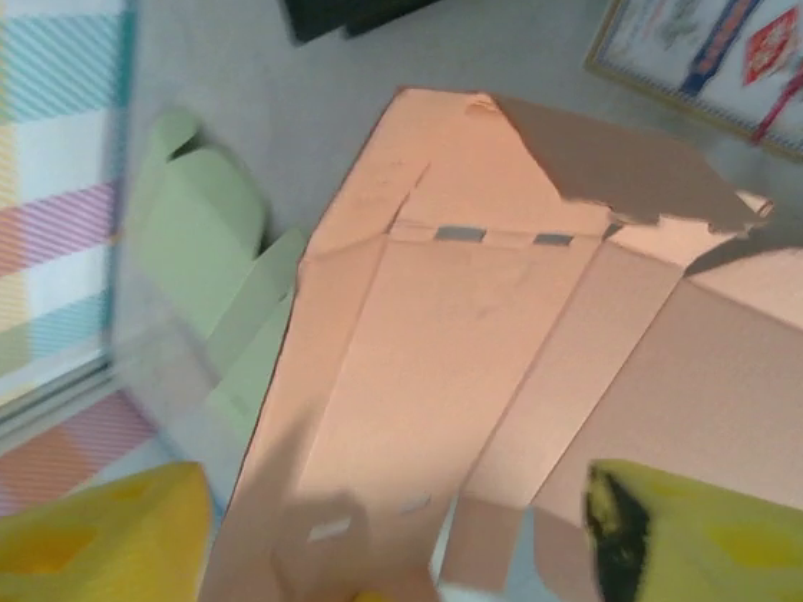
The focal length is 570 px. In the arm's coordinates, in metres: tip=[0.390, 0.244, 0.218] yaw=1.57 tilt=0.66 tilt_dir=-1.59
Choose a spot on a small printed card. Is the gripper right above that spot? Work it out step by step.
Small printed card: pixel (730, 23)
Going straight down, the gripper lands at: (688, 192)
Error right in the picture ≈ 0.005 m
Error up in the picture ≈ 0.065 m
Picture right, in the arm's axes = (cos(yaw), sin(yaw)) = (cos(1.57), sin(1.57)) = (0.001, 1.000)
Picture up, in the arm's axes = (-sin(yaw), cos(yaw)) = (-1.000, 0.001)
Move = error right × picture right + error up × picture up = 0.005 × (0.001, 1.000) + 0.065 × (-1.000, 0.001) = (-0.065, 0.005) m
Target = tip + move = (0.390, 0.244) + (-0.065, 0.005) = (0.325, 0.249) m
Distance to move = √((-0.065)² + 0.005²) = 0.065 m
Lined up (within 0.02 m)? 0.065 ≥ 0.02, so no
